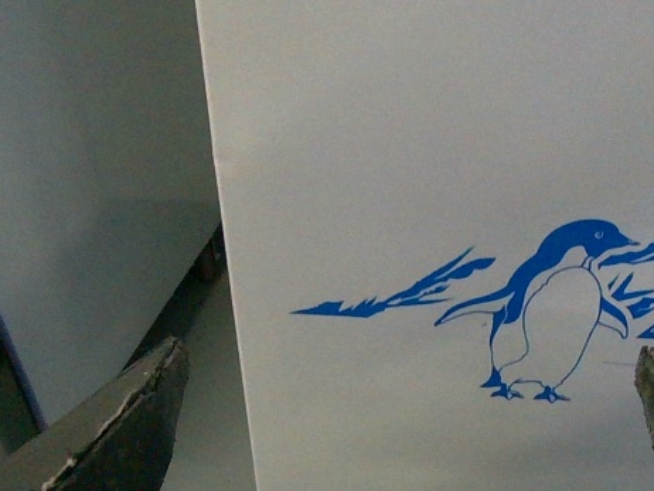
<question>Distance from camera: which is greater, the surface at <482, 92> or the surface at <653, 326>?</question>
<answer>The surface at <653, 326></answer>
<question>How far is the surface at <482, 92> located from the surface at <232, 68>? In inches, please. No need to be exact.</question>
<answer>4 inches</answer>
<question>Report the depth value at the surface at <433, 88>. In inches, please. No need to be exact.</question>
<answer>9 inches</answer>
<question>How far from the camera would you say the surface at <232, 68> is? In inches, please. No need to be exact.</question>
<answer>9 inches</answer>
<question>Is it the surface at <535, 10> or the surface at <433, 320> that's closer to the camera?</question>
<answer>The surface at <535, 10></answer>
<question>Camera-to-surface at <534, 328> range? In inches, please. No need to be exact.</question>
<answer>11 inches</answer>
